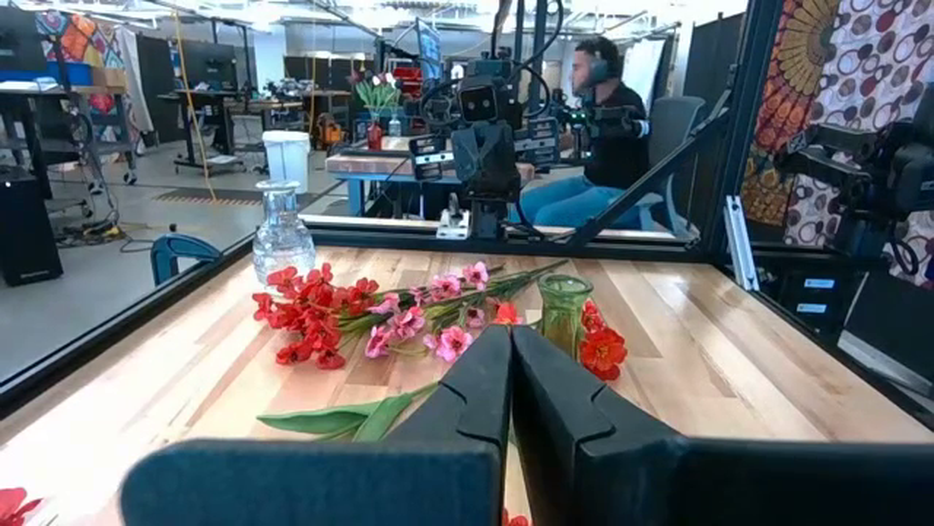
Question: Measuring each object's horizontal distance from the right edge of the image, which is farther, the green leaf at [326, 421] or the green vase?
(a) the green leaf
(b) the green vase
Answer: (a) the green leaf

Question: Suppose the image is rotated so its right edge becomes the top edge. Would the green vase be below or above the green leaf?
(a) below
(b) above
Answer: (b) above

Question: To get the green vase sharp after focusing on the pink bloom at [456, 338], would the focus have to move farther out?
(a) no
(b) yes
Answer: (a) no

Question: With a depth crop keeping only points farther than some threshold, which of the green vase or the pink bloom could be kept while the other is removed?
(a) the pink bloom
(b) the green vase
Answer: (a) the pink bloom

